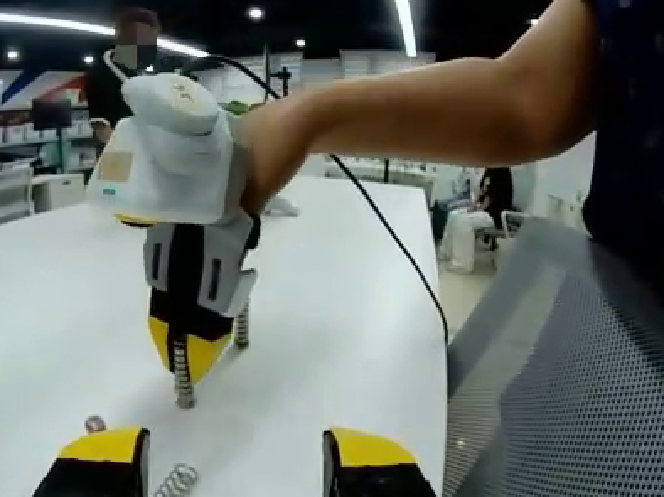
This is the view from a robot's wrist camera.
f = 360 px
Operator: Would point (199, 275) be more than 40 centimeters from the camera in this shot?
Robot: no
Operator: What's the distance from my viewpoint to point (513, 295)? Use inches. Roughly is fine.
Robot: Roughly 13 inches from the viewpoint.
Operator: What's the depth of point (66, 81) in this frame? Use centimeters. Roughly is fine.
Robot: That's 388 centimeters.
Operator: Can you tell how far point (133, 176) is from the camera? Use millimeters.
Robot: Looks like 144 millimeters.
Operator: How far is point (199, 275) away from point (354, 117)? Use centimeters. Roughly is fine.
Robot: 16 centimeters or so.
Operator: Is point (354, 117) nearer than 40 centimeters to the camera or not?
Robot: yes
